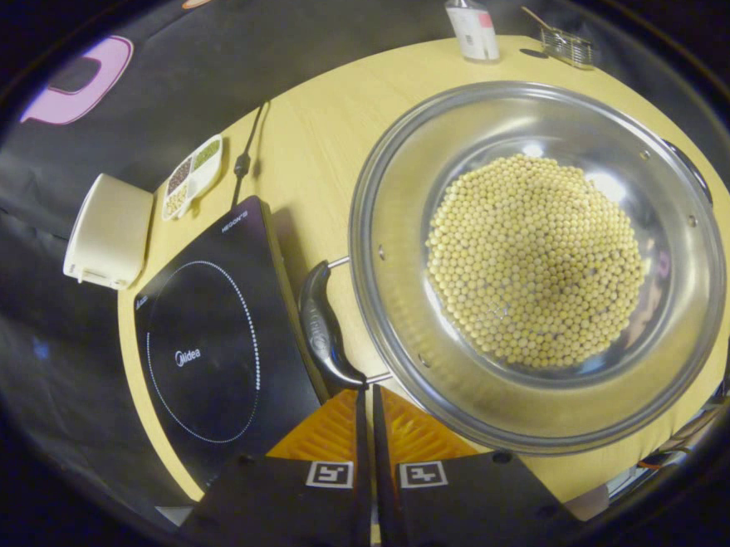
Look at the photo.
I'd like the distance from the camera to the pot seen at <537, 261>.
About 17.4 cm.
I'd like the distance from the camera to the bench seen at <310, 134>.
About 31.0 cm.
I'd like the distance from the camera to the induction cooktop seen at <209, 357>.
About 20.0 cm.
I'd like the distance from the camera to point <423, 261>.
About 20.4 cm.
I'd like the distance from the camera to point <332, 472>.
About 5.8 cm.
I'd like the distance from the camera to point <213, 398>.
About 18.8 cm.
